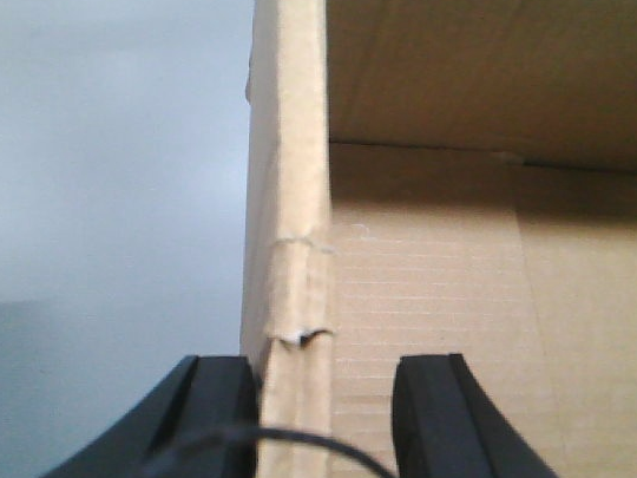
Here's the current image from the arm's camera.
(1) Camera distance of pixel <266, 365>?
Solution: 9.3 cm
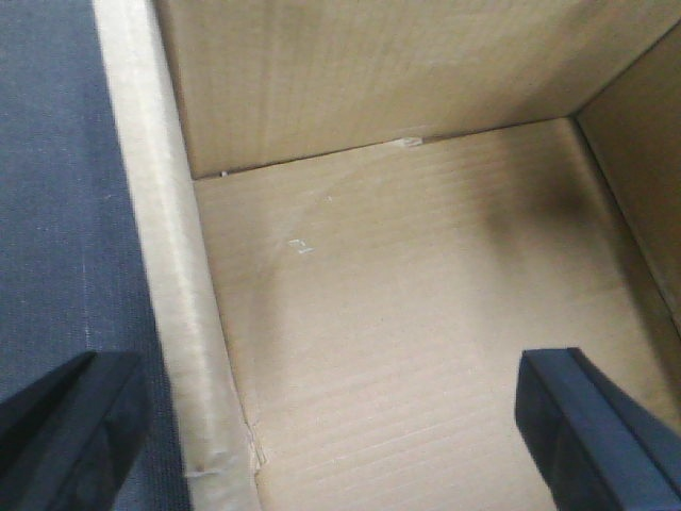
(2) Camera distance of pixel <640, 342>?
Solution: 32.6 cm
